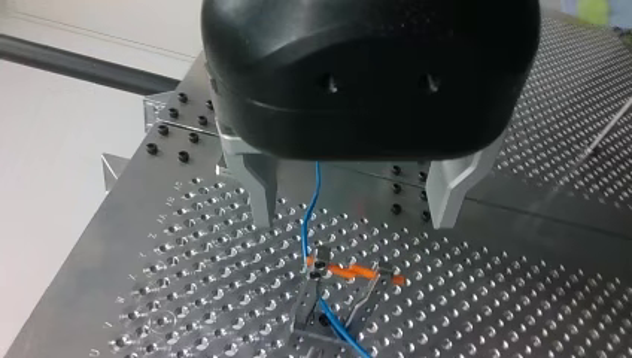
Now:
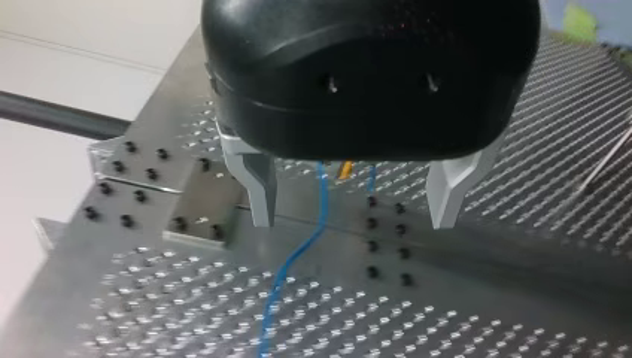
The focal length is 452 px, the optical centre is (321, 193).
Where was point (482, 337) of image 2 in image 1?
[490, 265]
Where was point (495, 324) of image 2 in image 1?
[502, 255]
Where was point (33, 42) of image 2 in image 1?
[64, 25]
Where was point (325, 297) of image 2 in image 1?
[354, 226]
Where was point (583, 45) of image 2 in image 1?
[596, 28]
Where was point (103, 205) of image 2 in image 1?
[162, 143]
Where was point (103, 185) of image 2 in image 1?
[162, 127]
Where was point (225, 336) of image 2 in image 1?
[272, 250]
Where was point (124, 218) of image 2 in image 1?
[182, 154]
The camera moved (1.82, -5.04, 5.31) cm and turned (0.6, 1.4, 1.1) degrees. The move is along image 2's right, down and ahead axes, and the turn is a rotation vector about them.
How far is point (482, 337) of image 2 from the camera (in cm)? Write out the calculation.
In image 1: (490, 265)
Lens distortion: small
Corrected for the turn = (490, 265) rotated by (-0.6, -1.4, -1.1) degrees = (479, 266)
Shift in y = 266 - 337 = -71 px
Pixels from centre = 266 - 193 = 73 px
Depth = (focal length · move down - pixels from centre · move ahead) / shift = (452 · (-5.04) - 73 · 5.31) / (-71) = (-2278.08 - 387.63) / (-71) = -2665.71 / (-71) = 37.5 cm
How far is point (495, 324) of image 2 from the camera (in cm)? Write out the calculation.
In image 1: (502, 255)
Lens distortion: small
Corrected for the turn = (502, 255) rotated by (-0.6, -1.4, -1.1) degrees = (491, 256)
Shift in y = 256 - 324 = -68 px
Pixels from centre = 256 - 193 = 63 px
Depth = (focal length · move down - pixels from centre · move ahead) / shift = (452 · (-5.04) - 63 · 5.31) / (-68) = (-2278.08 - 334.53) / (-68) = -2612.61 / (-68) = 38.4 cm
